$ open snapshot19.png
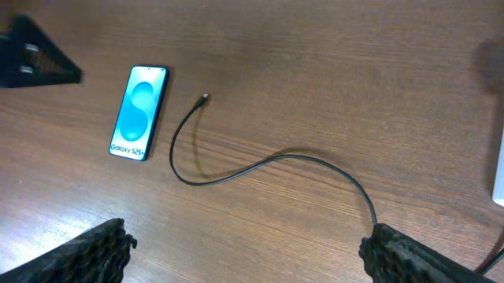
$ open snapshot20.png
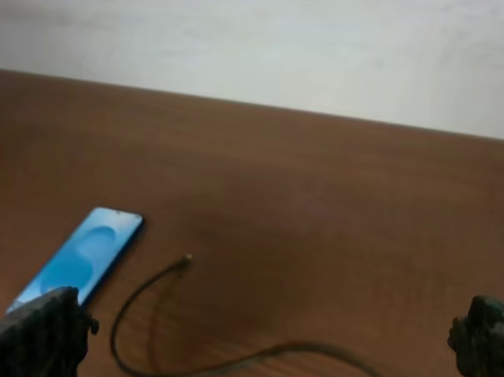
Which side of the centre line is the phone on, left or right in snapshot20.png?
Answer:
left
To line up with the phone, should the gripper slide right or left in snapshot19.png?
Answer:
left
